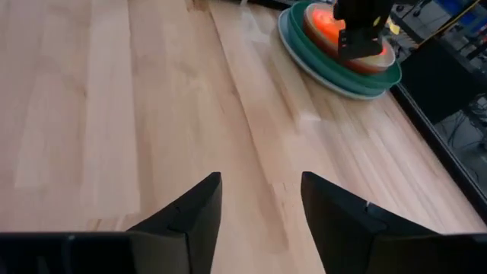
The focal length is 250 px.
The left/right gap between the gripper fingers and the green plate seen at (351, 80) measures 17.2 cm to the right.
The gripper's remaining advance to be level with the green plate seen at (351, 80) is 32.8 cm.
